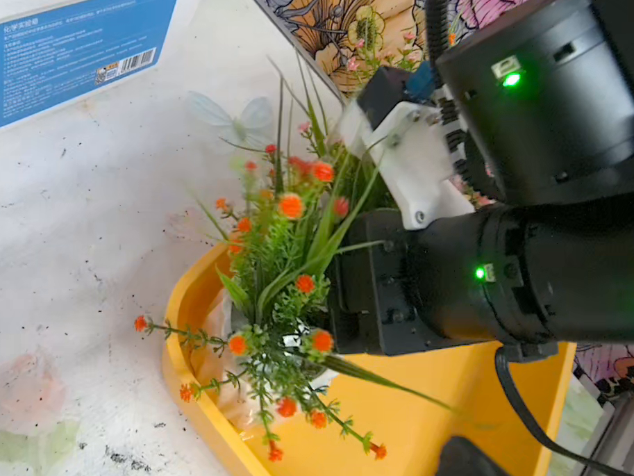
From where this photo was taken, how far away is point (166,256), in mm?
375
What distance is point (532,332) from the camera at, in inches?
8.2
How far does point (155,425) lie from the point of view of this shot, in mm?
309
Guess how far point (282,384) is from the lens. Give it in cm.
24.1
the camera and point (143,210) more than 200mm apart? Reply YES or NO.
YES
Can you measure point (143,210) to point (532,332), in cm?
29.7
